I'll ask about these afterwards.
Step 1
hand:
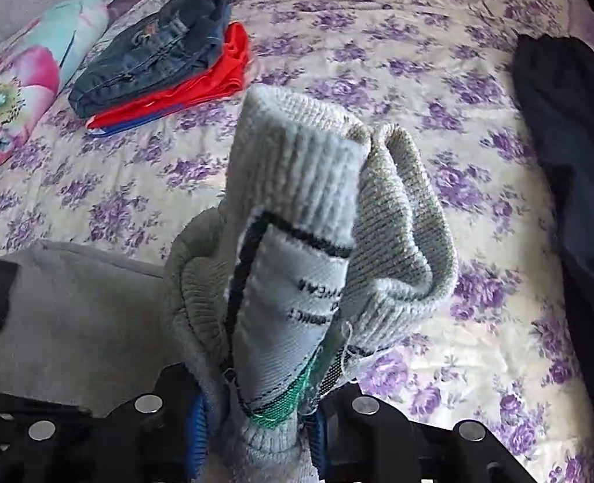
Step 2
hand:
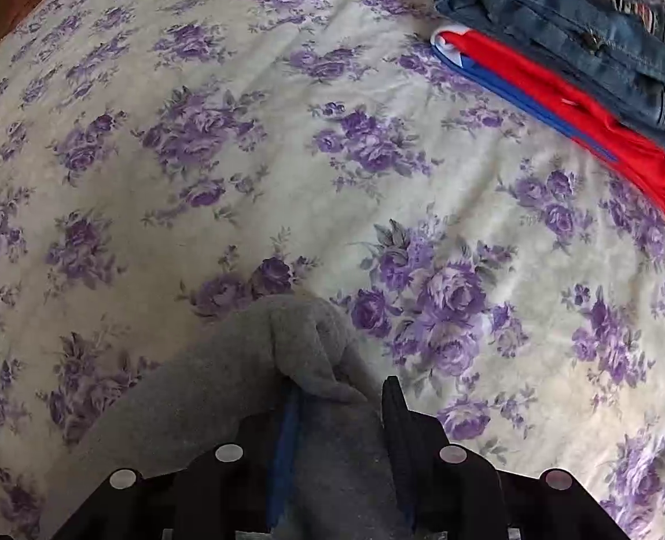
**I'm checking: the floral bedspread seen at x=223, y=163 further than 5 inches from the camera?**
Yes.

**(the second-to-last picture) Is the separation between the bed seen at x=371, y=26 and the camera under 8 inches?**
No.

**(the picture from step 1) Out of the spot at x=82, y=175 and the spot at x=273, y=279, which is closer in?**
The spot at x=273, y=279.

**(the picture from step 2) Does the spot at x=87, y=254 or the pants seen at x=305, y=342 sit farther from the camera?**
The spot at x=87, y=254.

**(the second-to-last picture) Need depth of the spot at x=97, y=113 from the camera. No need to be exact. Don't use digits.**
Fifteen inches.

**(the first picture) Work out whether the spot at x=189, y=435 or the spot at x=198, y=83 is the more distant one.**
The spot at x=198, y=83.

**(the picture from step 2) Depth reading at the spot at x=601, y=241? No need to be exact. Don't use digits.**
Six inches.

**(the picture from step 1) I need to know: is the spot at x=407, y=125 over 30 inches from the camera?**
No.

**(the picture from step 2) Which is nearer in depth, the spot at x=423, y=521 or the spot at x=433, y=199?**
The spot at x=423, y=521.

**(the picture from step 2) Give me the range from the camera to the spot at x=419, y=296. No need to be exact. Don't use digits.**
Six inches.

